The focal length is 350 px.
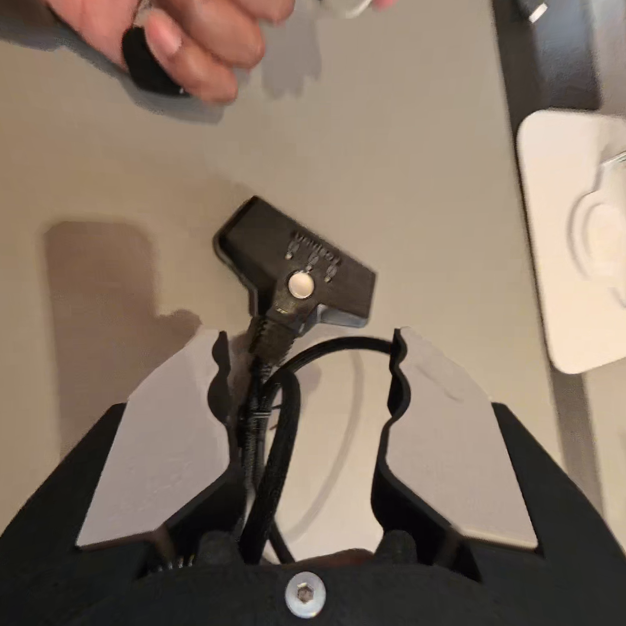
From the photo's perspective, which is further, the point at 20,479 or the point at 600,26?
the point at 600,26

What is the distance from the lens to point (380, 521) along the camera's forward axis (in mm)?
72

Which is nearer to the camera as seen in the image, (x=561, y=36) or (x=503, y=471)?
(x=503, y=471)

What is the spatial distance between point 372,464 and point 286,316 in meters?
0.123

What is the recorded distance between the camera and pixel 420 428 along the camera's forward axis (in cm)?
8.0

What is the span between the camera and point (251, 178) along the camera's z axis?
0.220 meters

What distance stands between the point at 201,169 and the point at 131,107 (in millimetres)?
44

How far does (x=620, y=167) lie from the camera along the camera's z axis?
35.0 centimetres

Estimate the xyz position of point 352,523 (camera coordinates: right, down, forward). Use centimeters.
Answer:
(2.6, 14.0, 21.4)

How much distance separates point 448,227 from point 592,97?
22.8cm

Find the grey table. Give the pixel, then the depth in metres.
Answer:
(32, 154), 0.179 metres

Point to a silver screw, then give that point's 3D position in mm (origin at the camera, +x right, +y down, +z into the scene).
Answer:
(305,600), at (-1, 43, 47)

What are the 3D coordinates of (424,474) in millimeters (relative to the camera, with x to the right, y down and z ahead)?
(23, 34, 68)

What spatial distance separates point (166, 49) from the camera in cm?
16.0

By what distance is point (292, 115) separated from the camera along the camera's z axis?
9.27 inches

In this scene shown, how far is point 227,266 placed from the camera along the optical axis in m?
0.204

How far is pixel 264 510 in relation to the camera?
0.126 m

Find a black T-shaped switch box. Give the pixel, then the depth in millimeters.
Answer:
[295,271], 188 millimeters

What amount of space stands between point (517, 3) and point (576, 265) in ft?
0.739

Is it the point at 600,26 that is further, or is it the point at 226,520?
the point at 600,26
